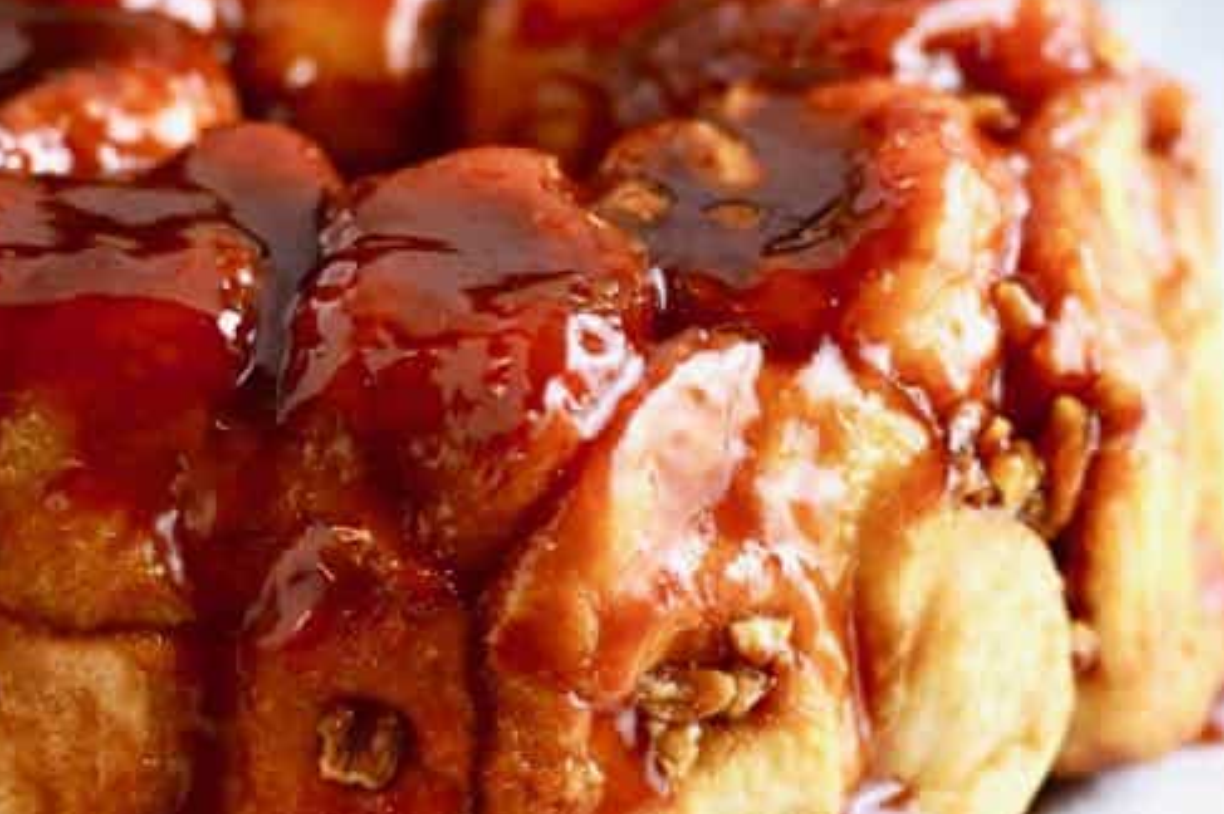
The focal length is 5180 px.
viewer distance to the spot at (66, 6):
71.8 cm.
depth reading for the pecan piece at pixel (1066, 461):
67.6 cm.
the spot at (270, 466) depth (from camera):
64.3 cm.
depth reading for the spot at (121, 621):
64.6 cm.
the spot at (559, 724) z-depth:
63.8 cm.
